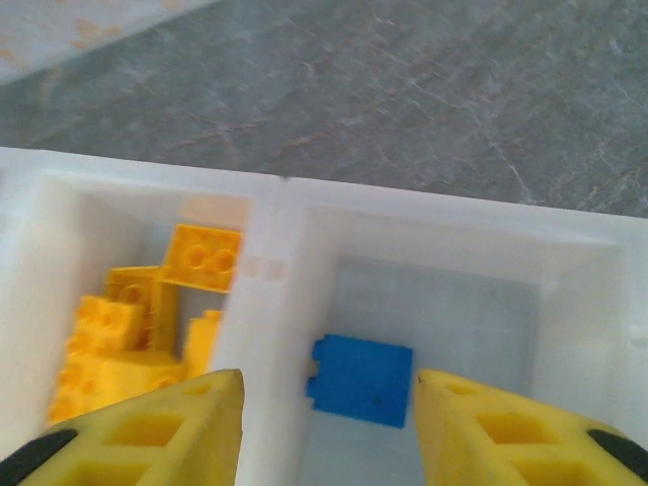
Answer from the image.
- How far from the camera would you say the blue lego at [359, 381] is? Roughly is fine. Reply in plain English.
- I'd say 7 in.
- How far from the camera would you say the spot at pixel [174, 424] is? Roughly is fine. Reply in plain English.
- I'd say 3 in.
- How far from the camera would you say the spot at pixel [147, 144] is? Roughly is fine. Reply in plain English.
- I'd say 10 in.
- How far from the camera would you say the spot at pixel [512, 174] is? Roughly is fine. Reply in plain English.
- I'd say 8 in.
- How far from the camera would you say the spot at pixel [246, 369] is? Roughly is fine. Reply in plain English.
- I'd say 5 in.
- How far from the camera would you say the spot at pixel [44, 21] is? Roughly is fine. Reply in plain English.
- I'd say 12 in.
